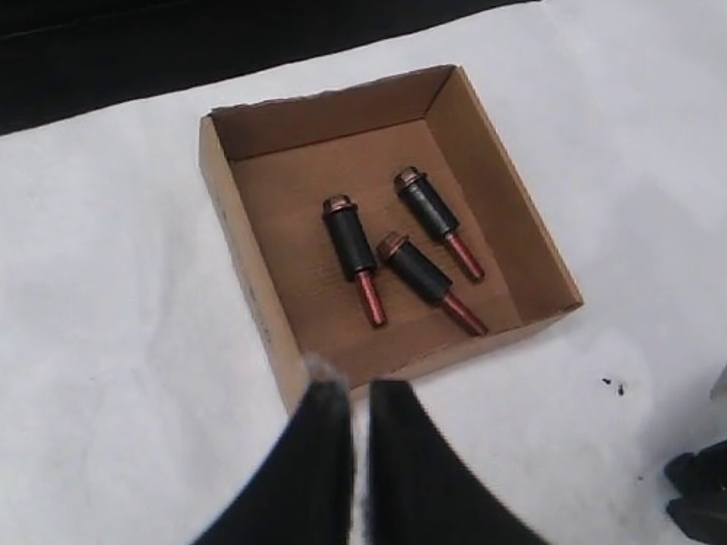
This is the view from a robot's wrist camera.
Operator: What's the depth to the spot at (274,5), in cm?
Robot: 46.4 cm
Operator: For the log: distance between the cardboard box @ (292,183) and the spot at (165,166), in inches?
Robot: 2.8 in
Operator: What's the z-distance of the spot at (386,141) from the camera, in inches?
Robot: 16.7 in
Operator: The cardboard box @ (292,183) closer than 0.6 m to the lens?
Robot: yes
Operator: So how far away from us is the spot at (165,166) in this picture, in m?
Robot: 0.386 m
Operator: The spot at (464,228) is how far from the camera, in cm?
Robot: 41.4 cm
